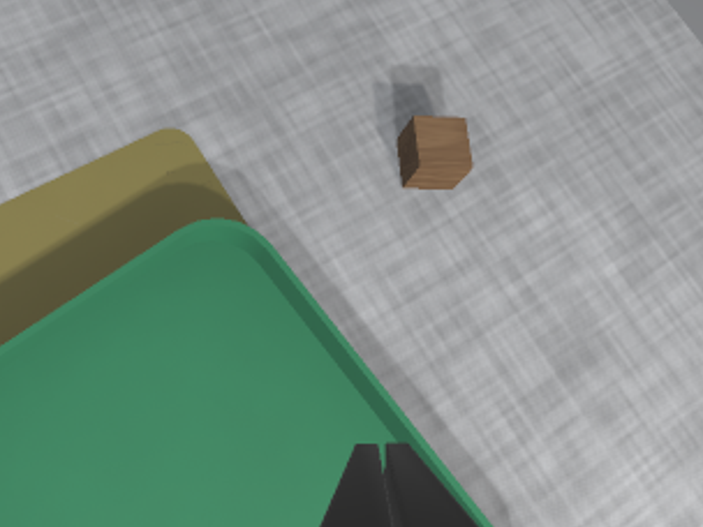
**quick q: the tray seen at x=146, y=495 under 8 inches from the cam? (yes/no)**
no

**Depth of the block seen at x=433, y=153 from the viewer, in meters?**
0.382

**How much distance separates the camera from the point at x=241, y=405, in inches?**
13.8

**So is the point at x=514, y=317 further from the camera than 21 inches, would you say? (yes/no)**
no

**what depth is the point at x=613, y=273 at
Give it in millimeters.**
415

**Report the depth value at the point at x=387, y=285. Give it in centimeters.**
38.4

